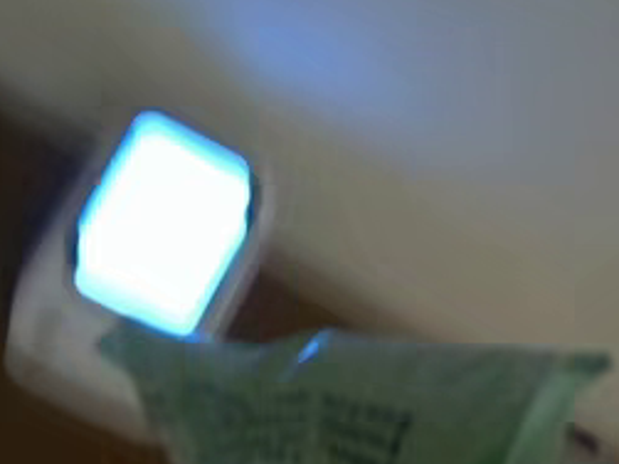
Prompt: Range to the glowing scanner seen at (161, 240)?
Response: 0.403 meters

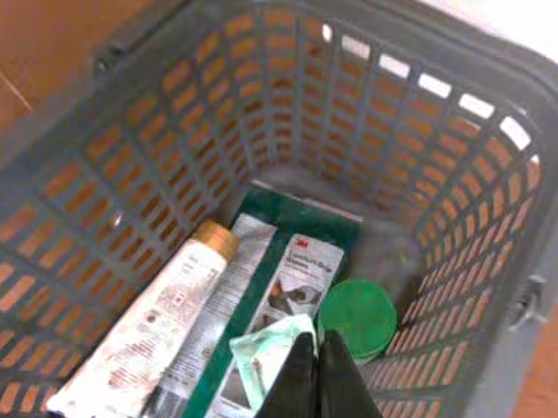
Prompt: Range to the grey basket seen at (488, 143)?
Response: 0.306 meters

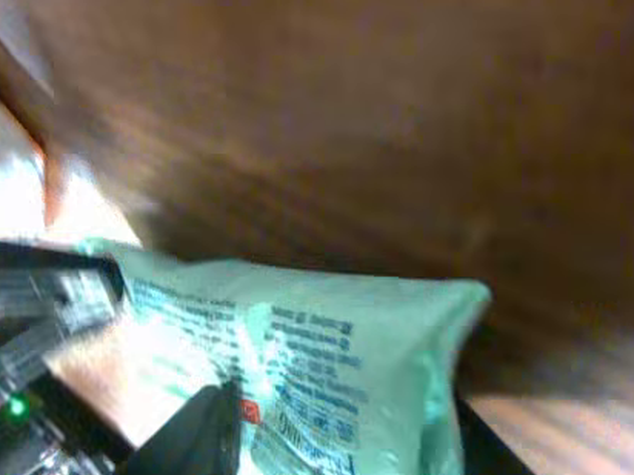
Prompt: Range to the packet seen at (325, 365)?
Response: 0.083 meters

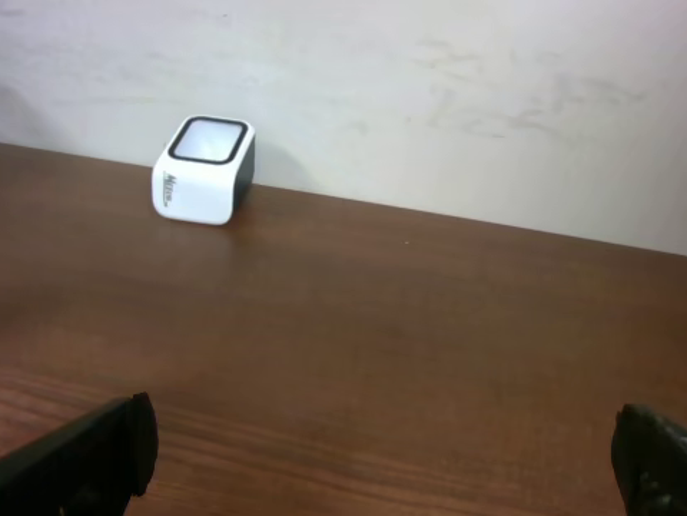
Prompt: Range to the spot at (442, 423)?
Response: 0.318 meters

